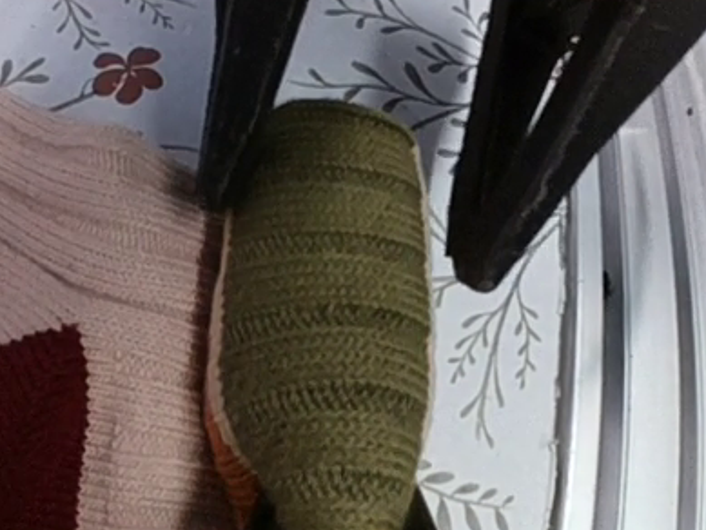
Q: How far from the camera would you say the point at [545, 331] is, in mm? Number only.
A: 147
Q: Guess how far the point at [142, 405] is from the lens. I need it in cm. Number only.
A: 9.9
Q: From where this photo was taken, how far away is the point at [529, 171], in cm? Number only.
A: 10.2
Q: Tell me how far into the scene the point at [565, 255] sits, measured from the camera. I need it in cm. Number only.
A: 15.9
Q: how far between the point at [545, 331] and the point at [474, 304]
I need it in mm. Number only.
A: 20
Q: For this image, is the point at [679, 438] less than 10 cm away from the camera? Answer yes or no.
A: No
